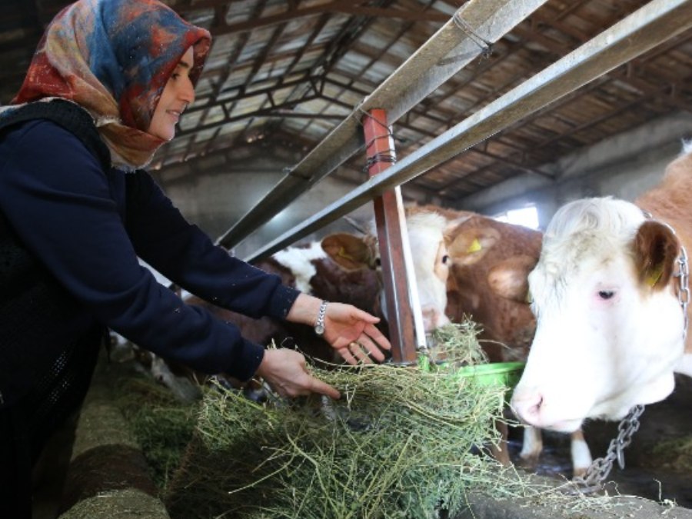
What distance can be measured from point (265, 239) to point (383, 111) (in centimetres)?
2002

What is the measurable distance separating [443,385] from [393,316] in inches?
28.3

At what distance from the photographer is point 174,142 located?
18260 mm

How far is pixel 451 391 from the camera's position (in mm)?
2041

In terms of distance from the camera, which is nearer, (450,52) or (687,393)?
(450,52)

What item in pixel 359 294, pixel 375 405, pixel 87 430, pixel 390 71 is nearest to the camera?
pixel 375 405

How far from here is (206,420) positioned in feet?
7.30

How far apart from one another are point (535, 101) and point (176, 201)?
2108 cm

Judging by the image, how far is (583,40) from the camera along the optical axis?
35.2 feet

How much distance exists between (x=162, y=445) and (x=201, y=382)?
1250 mm

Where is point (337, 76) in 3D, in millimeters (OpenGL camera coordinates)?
(-251, 5407, -17419)

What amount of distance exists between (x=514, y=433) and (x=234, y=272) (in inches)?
165

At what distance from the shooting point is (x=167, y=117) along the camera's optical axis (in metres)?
1.65

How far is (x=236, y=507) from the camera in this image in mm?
1959

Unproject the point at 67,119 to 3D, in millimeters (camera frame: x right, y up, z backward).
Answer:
(-669, 336, -1379)

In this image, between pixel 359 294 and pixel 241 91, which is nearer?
pixel 359 294

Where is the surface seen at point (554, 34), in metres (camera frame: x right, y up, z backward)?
(4.02, 4.34, -11.62)

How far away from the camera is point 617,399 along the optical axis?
274 centimetres

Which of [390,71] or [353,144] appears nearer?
[353,144]

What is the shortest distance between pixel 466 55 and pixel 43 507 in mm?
3046

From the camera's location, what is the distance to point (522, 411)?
236 cm

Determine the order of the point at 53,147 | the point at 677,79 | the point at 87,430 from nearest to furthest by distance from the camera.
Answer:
the point at 53,147 < the point at 87,430 < the point at 677,79

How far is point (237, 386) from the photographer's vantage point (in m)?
4.96
